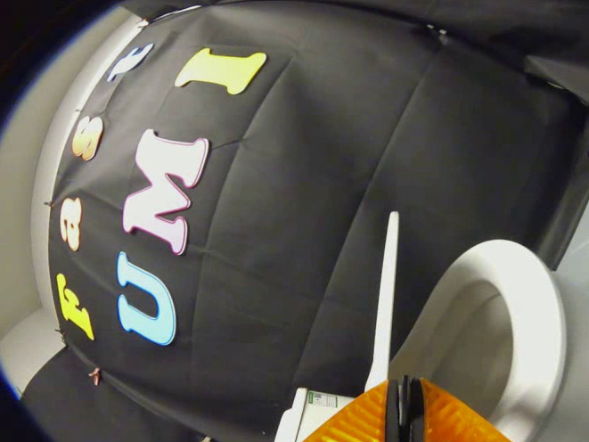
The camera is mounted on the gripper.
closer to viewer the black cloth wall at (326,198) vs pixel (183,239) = black cloth wall at (326,198)
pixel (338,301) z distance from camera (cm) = 68.9
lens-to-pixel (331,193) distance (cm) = 68.2
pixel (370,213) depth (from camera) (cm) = 65.9
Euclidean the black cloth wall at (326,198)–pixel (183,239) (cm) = 43.2
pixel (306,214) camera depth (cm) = 70.1
